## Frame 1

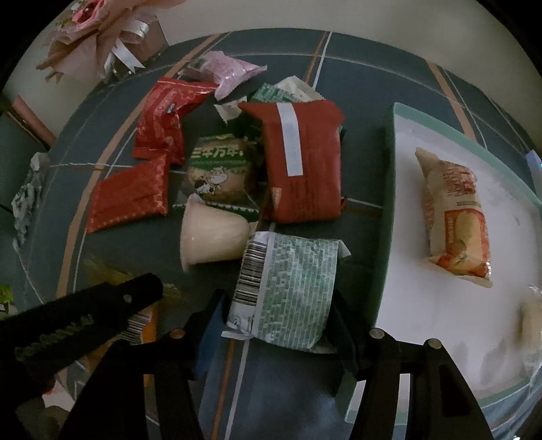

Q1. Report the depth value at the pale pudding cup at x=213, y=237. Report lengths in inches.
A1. 4.3 inches

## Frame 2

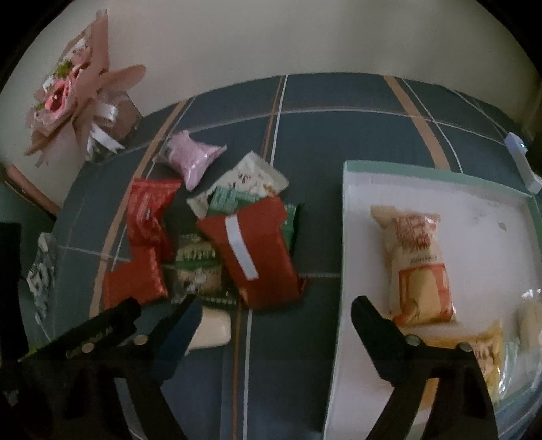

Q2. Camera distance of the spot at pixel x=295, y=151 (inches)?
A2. 8.5 inches

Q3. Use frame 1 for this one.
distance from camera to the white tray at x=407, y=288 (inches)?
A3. 4.5 inches

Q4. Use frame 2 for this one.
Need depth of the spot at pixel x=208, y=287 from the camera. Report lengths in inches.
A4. 6.2 inches

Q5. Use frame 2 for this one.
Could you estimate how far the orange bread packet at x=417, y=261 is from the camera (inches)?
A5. 4.3 inches

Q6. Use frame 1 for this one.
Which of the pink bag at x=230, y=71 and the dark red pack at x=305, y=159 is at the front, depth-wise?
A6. the dark red pack

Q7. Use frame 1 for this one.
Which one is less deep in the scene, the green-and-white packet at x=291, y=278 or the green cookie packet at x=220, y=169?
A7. the green-and-white packet

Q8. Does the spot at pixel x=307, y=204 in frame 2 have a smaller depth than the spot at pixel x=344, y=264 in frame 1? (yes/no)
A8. no

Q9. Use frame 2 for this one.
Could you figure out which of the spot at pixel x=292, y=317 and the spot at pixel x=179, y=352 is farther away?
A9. the spot at pixel x=292, y=317

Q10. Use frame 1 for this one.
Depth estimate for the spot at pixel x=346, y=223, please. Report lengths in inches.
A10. 5.2 inches

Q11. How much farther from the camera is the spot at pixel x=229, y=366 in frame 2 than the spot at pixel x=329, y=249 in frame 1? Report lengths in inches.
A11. 1.5 inches

